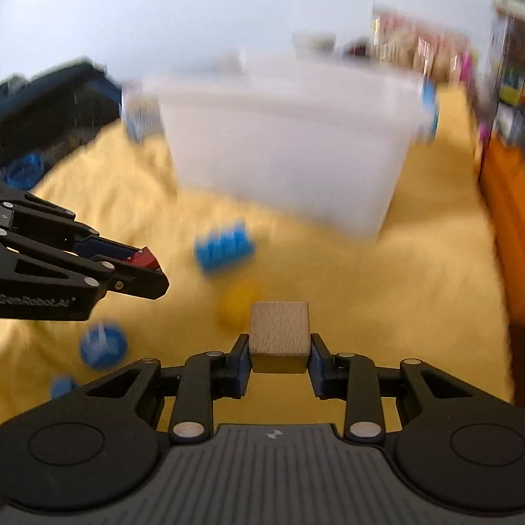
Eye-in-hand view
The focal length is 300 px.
How far back from the lens is the blue brick at (216, 252)?

0.242 meters from the camera.

how long is the blue brick at (216, 252) actually, not in the image

Best guess, 0.047 meters.

Can you estimate how wide the blue brick at (216, 252) actually is?

Approximately 0.025 meters.

